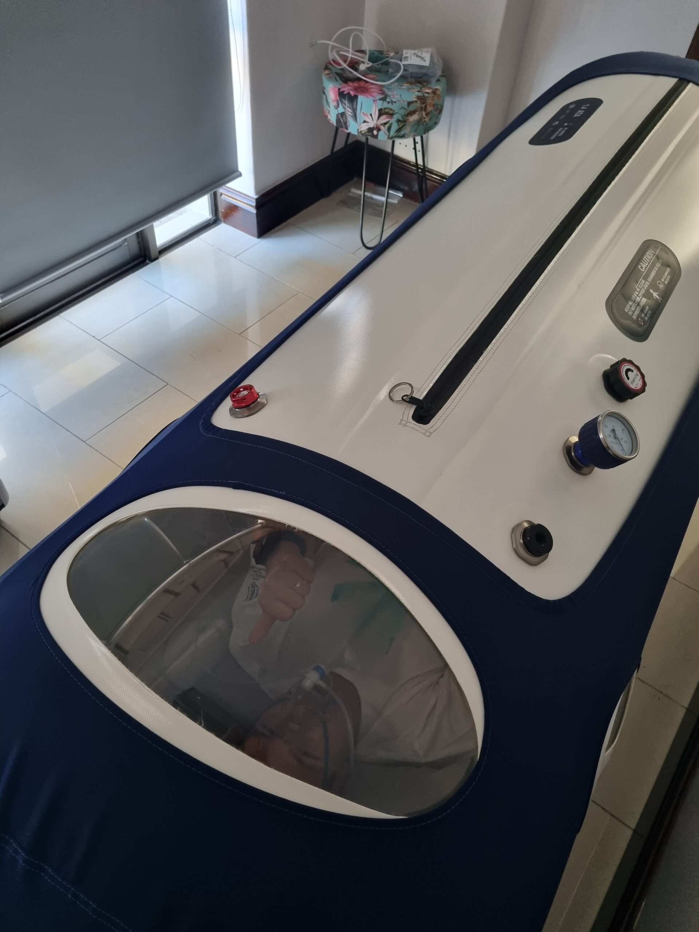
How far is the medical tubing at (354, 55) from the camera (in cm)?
223.5
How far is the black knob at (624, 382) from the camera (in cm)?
97.7
